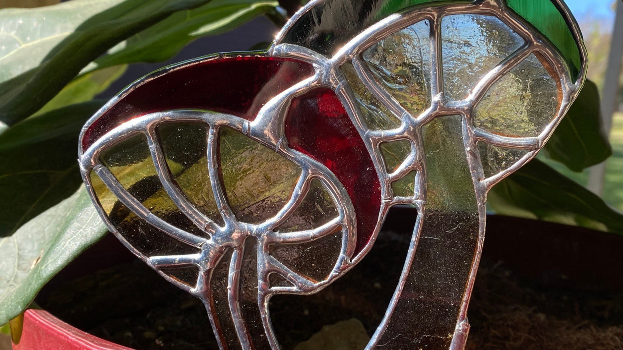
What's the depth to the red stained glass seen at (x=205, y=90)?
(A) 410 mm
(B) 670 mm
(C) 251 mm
(C)
